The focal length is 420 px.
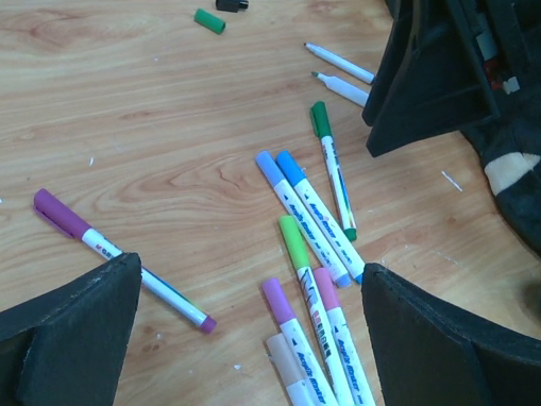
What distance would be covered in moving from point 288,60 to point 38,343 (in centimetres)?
39.5

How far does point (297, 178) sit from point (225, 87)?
4.44 inches

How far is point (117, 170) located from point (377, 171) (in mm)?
223

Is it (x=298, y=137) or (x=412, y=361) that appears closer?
(x=412, y=361)

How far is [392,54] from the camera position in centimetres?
29.2

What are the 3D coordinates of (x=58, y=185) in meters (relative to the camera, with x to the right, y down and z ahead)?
(-0.144, -0.012, 0.275)

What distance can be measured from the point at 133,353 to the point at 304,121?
24.7cm

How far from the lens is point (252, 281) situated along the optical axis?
0.283 metres

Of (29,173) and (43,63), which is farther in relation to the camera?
(43,63)

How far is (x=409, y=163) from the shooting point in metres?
0.400

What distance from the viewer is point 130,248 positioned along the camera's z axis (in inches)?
10.55

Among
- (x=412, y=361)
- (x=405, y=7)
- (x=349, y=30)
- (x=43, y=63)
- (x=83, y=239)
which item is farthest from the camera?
(x=349, y=30)

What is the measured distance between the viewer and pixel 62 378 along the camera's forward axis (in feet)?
0.286

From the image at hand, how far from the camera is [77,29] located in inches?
14.05

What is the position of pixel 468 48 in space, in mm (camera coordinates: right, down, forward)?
(106, -83, 228)

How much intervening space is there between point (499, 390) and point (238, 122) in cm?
31.5

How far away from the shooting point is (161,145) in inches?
12.59

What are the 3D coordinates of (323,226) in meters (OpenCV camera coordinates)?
(0.040, 0.018, 0.318)

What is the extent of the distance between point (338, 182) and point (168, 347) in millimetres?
186

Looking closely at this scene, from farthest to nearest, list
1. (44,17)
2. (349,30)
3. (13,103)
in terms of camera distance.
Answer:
(349,30) > (44,17) > (13,103)

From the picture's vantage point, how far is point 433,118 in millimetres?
269

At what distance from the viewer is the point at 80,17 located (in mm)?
366
